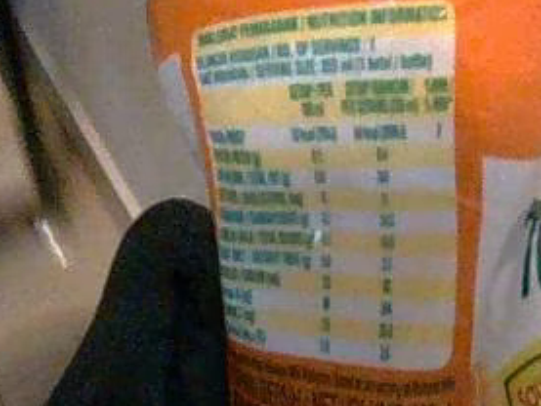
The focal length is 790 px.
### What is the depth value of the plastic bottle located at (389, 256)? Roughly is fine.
Roughly 6 centimeters from the viewpoint.

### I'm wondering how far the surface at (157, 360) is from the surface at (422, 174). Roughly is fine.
Approximately 3 centimeters.

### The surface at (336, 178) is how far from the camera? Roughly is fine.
6 centimeters.

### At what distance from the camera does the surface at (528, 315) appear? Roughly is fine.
Maybe 7 centimeters.

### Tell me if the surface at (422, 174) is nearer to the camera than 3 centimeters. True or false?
false

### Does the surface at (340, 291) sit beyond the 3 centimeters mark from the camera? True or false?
true

